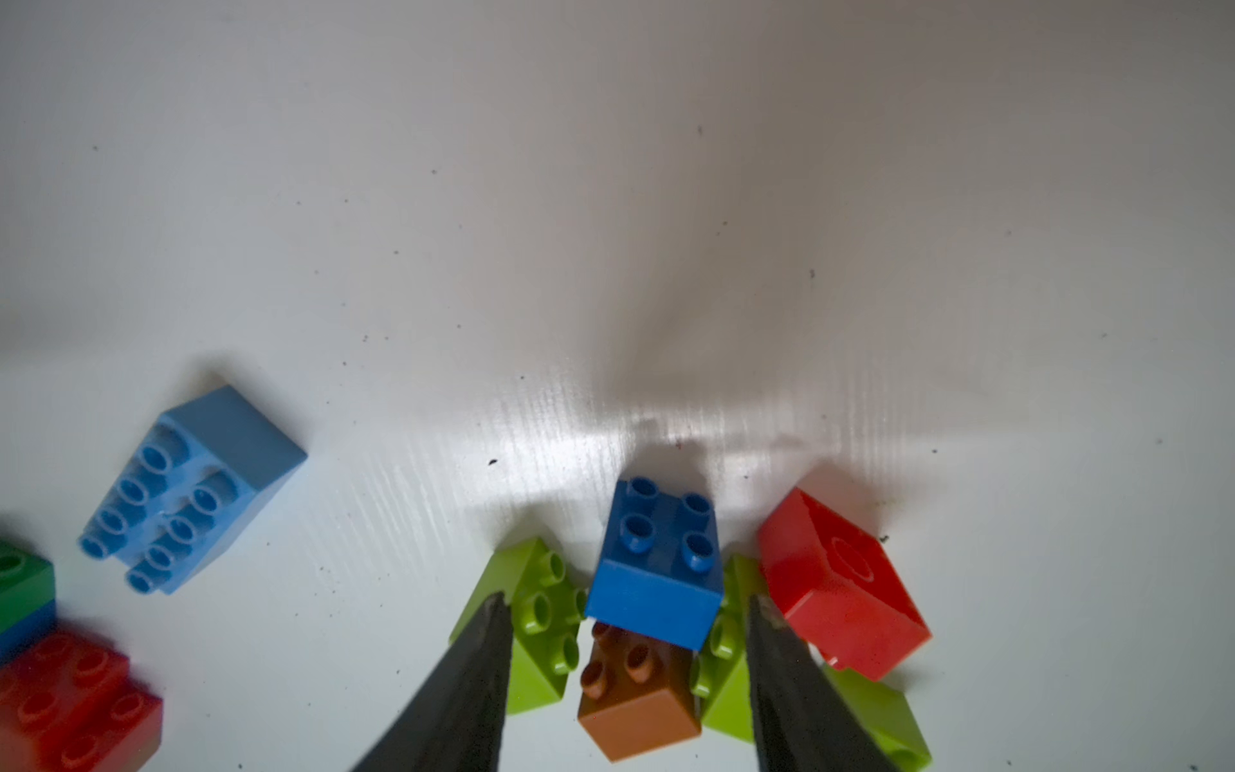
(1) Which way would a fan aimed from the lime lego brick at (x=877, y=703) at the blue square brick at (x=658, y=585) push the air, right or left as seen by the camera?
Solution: Left.
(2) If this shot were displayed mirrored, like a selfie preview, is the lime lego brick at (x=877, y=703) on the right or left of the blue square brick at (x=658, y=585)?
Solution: Left.
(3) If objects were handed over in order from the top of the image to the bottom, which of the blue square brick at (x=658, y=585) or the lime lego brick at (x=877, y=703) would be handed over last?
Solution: The lime lego brick.
